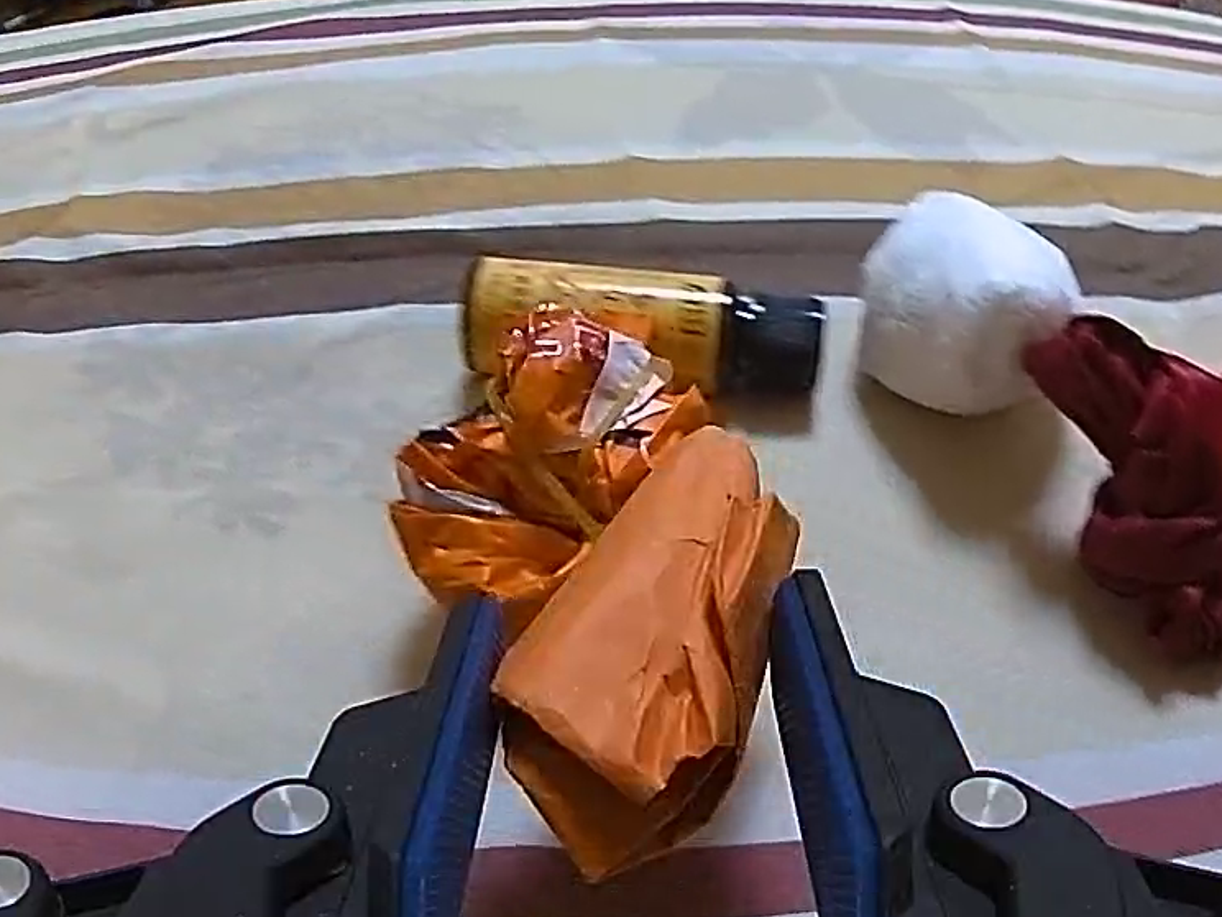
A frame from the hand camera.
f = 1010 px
Tell me the width of the orange paper bag at pixel (634, 674) in the real world.
2.7 centimeters

Distance between the orange paper bag at pixel (634, 674) and the bottle at pixel (735, 340) please
[a] 9.6 centimeters
[b] 5.9 centimeters
a

